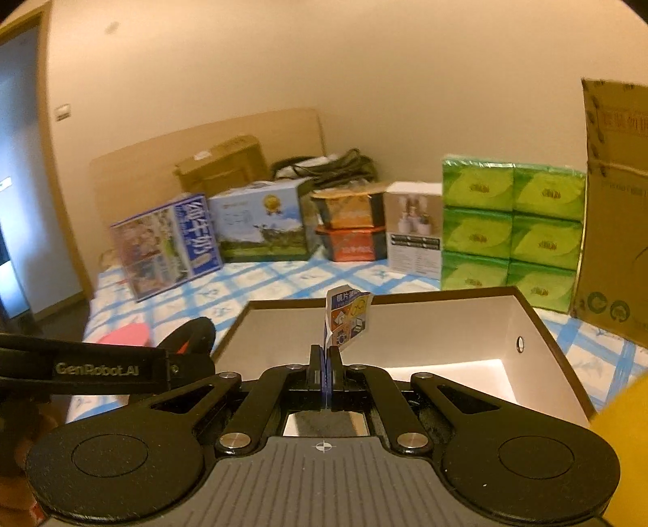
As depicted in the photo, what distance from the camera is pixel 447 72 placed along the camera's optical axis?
89.7cm

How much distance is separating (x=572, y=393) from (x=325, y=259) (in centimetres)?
66.6

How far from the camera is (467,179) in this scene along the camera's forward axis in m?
0.455

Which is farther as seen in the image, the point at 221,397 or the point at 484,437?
the point at 221,397

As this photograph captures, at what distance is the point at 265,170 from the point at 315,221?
0.738m

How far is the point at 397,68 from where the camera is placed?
1072 millimetres

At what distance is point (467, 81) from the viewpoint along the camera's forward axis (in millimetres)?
847

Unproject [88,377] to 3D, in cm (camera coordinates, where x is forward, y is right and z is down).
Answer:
(7.7, -8.1, 3.3)

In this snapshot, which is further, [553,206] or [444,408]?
[553,206]

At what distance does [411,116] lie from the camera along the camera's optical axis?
1139mm

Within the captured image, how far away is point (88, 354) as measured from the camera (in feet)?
0.259

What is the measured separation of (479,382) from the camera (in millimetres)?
337

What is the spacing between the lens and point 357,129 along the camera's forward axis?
1459mm

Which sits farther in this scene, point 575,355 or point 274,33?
point 274,33

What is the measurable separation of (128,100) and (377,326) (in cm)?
162.9

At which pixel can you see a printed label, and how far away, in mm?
[348, 320], 139 mm

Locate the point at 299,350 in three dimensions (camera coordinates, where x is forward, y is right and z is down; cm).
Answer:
(40.4, -3.3, 9.6)

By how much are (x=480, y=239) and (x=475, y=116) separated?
0.738 metres
